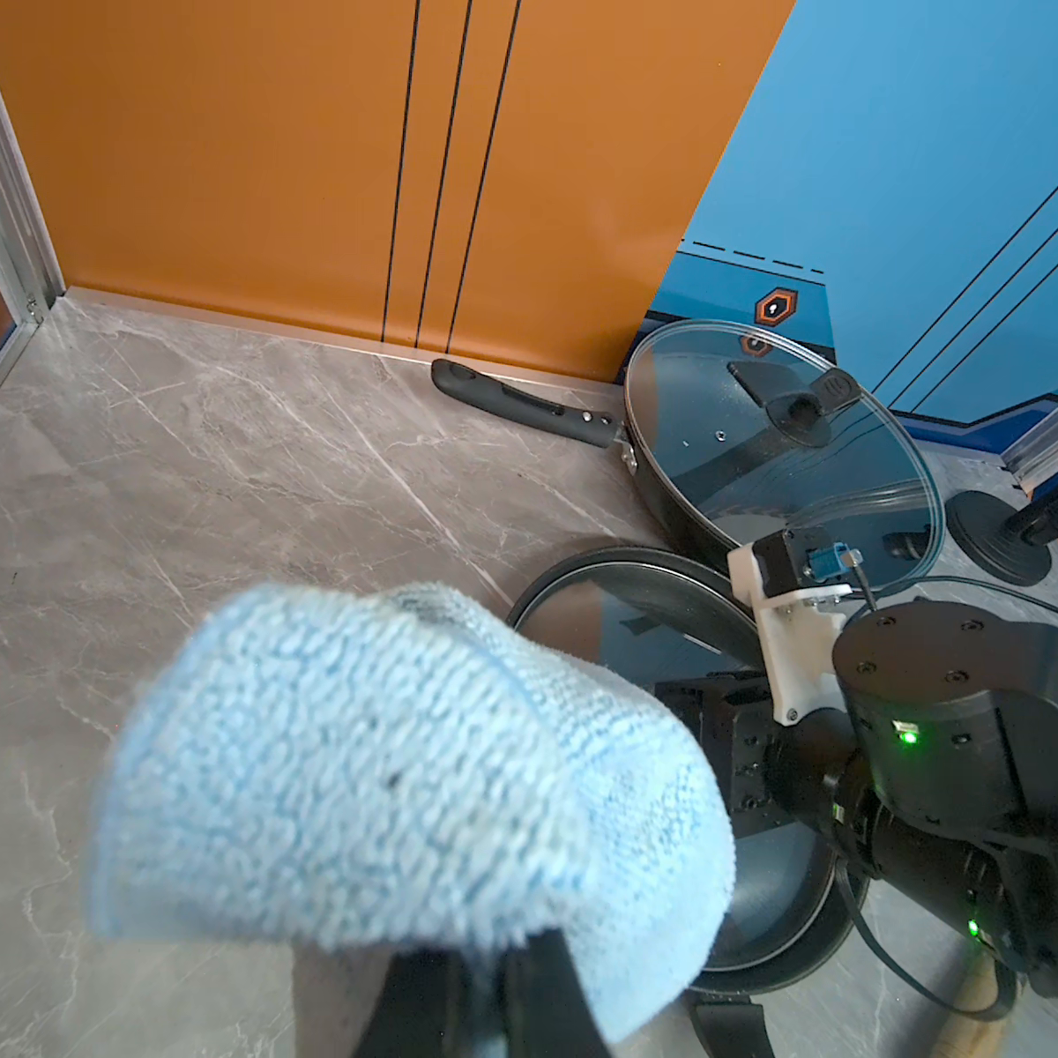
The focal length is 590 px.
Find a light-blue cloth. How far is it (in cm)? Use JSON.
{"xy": [375, 777], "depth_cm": 7.2}
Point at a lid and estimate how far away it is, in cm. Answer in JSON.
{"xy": [769, 460], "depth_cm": 54.9}
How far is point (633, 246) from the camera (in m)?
0.581
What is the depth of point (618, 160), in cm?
52.0
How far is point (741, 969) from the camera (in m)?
0.346
